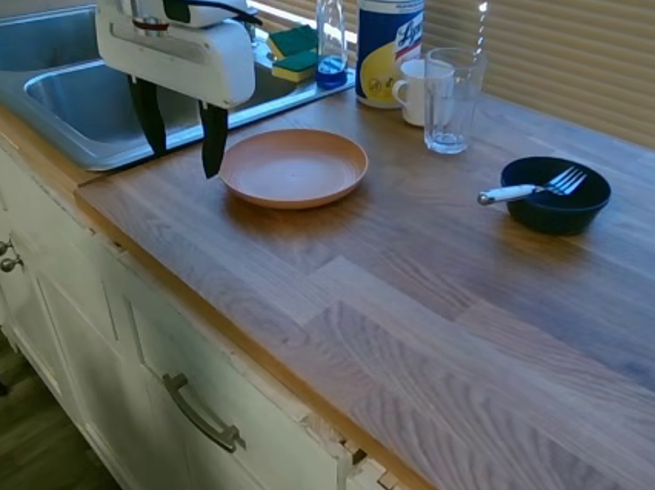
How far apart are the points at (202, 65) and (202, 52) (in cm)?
1.1
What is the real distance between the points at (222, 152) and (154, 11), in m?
0.16
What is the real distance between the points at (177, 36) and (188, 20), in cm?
3.7
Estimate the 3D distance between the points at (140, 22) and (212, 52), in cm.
9.4
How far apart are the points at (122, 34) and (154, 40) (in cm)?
5.1
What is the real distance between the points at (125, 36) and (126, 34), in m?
0.004
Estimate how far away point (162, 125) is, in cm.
68.0
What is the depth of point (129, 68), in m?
0.63
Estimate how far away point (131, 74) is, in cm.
64.4
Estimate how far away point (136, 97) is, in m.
0.66
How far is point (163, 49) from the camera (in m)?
0.59
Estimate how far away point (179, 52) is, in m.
0.58
